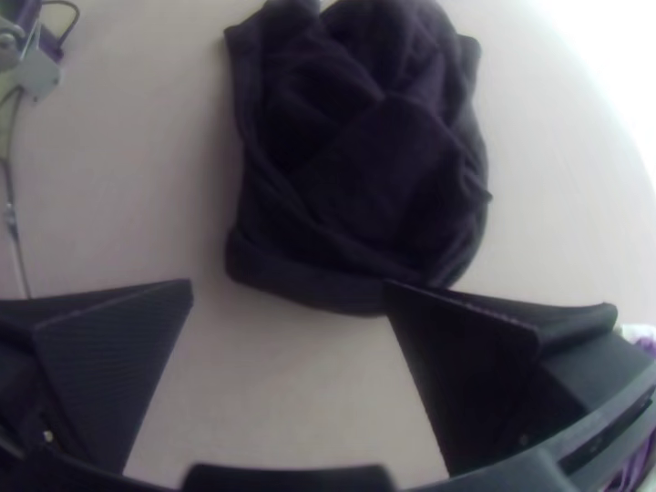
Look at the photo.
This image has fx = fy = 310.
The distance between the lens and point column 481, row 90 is 9.7 inches.
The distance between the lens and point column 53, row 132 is 9.0 inches.
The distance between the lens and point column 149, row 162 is 9.0 inches.
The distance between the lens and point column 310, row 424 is 8.7 inches.
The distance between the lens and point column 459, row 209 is 6.3 inches.
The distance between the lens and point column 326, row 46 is 6.7 inches.
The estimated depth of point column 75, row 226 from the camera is 8.8 inches.
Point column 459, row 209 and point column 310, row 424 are 7.5 inches apart.
